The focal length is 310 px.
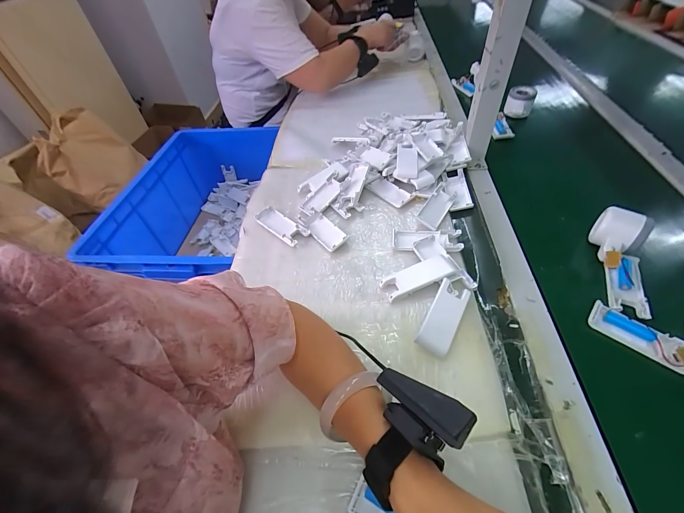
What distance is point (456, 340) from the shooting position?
36.2 centimetres

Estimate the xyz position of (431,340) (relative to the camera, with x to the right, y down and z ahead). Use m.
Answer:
(0.106, 0.099, 0.361)

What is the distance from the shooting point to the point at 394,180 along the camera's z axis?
58.0 centimetres

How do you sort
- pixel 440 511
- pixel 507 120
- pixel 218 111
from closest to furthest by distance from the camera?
pixel 440 511
pixel 507 120
pixel 218 111

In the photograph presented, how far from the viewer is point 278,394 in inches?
13.80

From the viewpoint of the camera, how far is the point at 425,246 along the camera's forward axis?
1.534 ft

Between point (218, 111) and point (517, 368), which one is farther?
point (218, 111)

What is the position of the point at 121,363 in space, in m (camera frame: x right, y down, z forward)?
(-0.124, 0.060, 0.172)

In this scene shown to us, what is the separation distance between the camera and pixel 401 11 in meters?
1.35

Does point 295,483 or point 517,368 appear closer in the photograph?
point 295,483

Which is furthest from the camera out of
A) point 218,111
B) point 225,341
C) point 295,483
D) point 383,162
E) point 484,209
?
point 218,111

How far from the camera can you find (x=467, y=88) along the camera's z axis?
2.811 ft

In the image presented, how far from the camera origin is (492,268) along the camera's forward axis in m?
0.44

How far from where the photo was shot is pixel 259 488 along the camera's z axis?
29.8cm

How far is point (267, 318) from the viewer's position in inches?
10.73

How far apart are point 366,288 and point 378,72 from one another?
83.5 cm

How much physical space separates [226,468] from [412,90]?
2.936ft

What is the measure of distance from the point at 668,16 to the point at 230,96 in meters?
1.51

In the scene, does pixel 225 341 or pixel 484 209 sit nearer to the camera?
pixel 225 341

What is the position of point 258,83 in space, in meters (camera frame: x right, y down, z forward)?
(-0.259, -0.533, 0.944)

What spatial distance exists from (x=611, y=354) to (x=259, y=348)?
0.42 m

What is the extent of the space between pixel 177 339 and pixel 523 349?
0.37 meters

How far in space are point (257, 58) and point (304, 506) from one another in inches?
39.32
